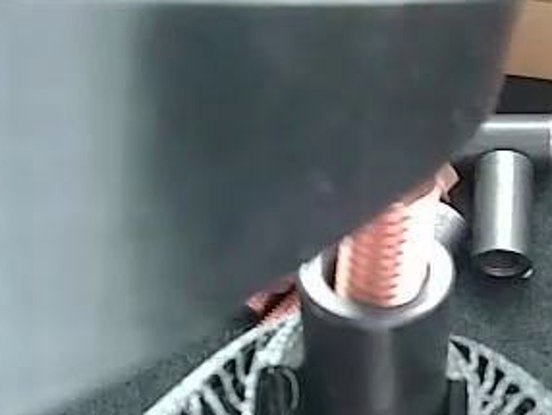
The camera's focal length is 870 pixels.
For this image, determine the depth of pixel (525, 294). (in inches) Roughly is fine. ~10 inches
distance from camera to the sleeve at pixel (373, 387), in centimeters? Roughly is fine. ~11 centimeters
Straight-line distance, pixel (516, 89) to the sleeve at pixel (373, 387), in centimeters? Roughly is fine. ~20 centimeters
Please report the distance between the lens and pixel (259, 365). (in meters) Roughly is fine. ~0.12 meters
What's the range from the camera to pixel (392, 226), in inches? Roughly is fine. ~4 inches
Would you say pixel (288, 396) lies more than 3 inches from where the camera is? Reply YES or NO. YES
